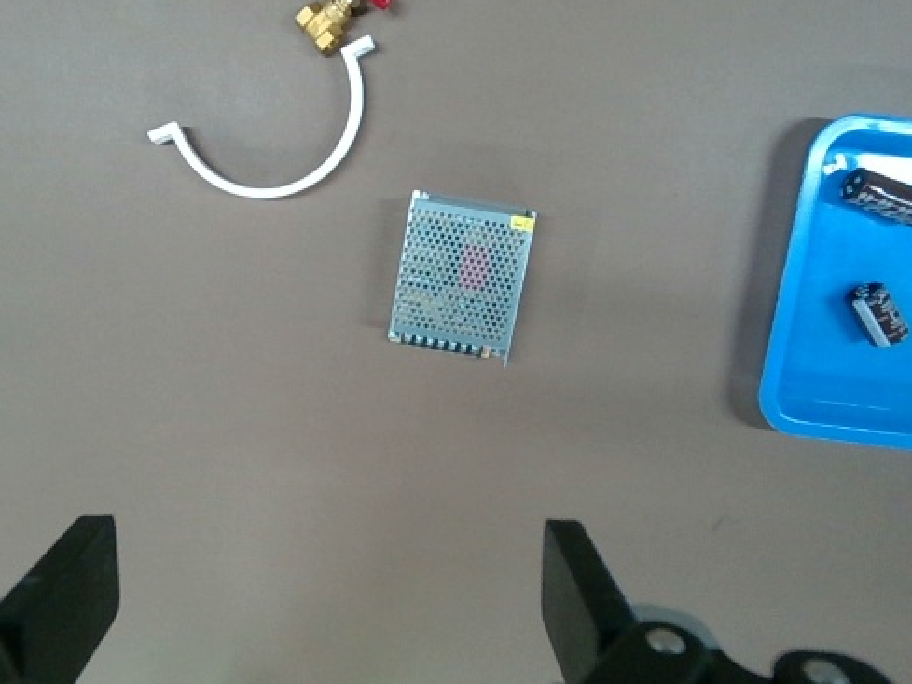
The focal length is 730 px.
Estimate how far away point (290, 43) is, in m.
0.596
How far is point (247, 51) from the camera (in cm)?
59.8
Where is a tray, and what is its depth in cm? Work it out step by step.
Position in the image: (830, 384)
Edges: (860, 443), (898, 119)
Apparent span = sqrt((898 - 860)**2 + (443 - 119)**2) = 326 px
Physical span ~ 26.3 cm
Distance from the camera = focal length * physical span / apparent span = 730 * 26.3 / 326 = 58.9 cm
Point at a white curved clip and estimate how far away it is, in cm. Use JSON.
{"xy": [168, 133], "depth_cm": 58.9}
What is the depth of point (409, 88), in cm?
59.8
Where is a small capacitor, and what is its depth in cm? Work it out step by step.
Position in the image: (873, 304)
Edges: (861, 284), (895, 344)
Apparent span = sqrt((895 - 861)**2 + (344 - 284)**2) = 69 px
Physical span ~ 5.6 cm
Distance from the camera = focal length * physical span / apparent span = 730 * 5.6 / 69 = 59.2 cm
